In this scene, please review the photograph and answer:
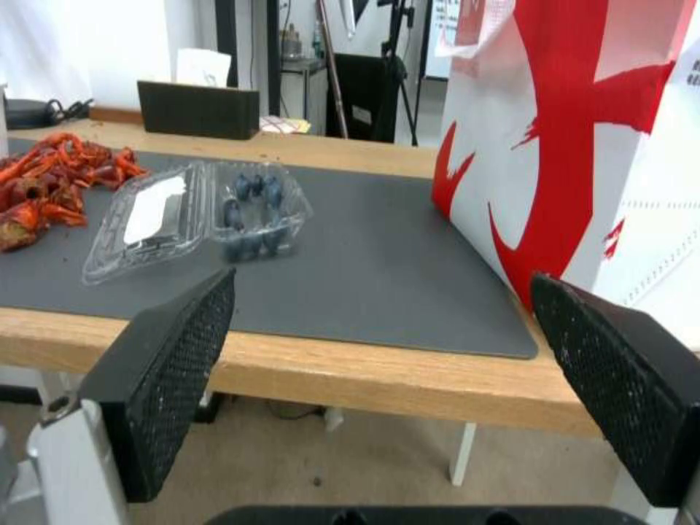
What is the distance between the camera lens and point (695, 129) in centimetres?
20.9

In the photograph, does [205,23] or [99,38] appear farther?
[205,23]

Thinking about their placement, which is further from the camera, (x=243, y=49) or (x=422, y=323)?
(x=243, y=49)

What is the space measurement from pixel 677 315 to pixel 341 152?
23.13 inches

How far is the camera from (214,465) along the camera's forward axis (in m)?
1.085

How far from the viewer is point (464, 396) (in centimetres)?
23.7

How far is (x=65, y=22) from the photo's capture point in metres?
0.796

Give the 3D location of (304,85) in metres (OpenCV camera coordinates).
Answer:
(-0.234, -0.701, 1.819)

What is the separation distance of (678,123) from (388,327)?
208 mm

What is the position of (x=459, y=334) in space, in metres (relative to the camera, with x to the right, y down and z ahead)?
(0.089, 0.041, 0.285)

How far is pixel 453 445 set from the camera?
122.4 centimetres

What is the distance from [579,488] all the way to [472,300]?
1.165 metres

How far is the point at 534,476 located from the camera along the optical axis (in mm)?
1160

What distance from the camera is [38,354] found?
252mm

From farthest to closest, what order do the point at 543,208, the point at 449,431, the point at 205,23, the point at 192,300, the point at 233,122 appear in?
1. the point at 449,431
2. the point at 205,23
3. the point at 233,122
4. the point at 543,208
5. the point at 192,300

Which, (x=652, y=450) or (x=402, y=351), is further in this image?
(x=402, y=351)

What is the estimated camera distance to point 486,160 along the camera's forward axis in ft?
1.155

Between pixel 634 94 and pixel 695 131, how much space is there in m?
0.039

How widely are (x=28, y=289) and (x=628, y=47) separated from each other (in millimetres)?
458

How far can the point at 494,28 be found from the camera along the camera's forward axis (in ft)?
0.860

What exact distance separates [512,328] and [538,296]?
19.8cm

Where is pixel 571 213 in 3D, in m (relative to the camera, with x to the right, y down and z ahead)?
(0.163, -0.029, 0.257)

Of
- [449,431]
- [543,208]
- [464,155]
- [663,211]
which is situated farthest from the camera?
[449,431]
